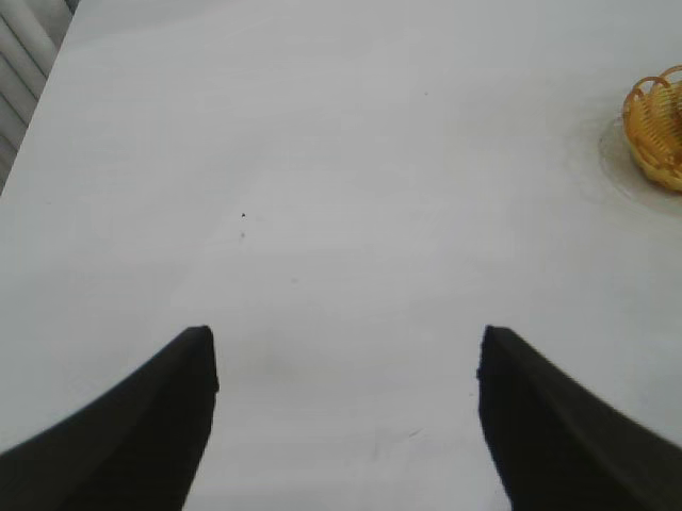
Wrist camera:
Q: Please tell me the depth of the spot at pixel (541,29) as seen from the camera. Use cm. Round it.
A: 56
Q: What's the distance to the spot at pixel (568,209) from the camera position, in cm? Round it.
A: 43
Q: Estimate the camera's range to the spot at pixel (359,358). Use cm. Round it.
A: 37
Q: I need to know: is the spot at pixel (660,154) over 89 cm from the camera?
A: no
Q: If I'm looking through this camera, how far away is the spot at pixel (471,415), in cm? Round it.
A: 12
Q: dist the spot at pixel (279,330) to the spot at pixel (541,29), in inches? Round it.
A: 16
